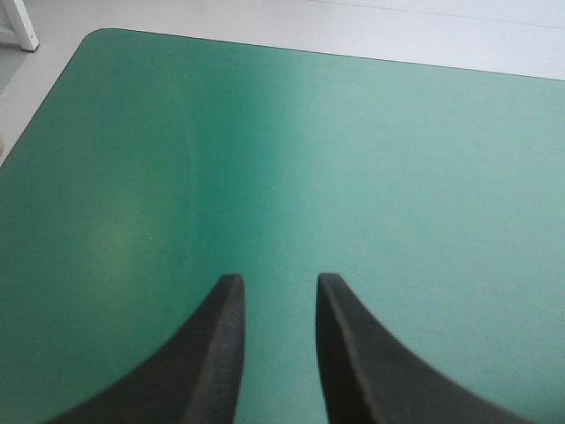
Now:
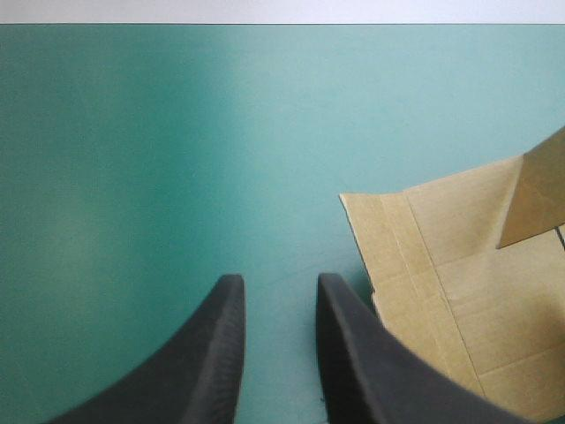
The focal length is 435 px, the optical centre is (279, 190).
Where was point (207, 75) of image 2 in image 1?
[295, 98]
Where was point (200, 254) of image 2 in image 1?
[274, 264]
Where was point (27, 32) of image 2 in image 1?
[139, 39]
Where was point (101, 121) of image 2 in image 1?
[197, 128]
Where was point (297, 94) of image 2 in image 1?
[379, 126]
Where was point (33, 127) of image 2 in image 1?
[137, 125]
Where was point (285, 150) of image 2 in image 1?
[362, 178]
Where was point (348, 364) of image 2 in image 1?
on the gripper
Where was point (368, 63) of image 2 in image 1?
[451, 106]
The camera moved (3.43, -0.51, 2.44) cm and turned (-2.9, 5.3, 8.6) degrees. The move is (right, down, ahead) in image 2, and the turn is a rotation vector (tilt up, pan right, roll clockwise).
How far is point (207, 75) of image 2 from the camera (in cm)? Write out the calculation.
Match in image 1: (295, 98)
Lens distortion: small
Corrected for the turn = (295, 98) rotated by (2.9, -5.3, -8.6) degrees = (239, 76)
Shift in x = 239 − 207 = 32 px
Pixels from centre = 239 − 279 = -40 px
Depth = (focal length × move right − pixels from centre × move ahead) ÷ shift = (435 × 3.43 − (-40) × 2.44) ÷ 32 = (1492.05 − (-97.6)) ÷ 32 = 1589.65 ÷ 32 = 49.7 cm
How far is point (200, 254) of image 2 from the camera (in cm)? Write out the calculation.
Match in image 1: (274, 264)
Lens distortion: small
Corrected for the turn = (274, 264) rotated by (2.9, -5.3, -8.6) degrees = (243, 245)
Shift in x = 243 − 200 = 43 px
Pixels from centre = 243 − 279 = -36 px
Depth = (focal length × move right − pixels from centre × move ahead) ÷ shift = (435 × 3.43 − (-36) × 2.44) ÷ 43 = (1492.05 − (-87.84)) ÷ 43 = 1579.89 ÷ 43 = 36.7 cm
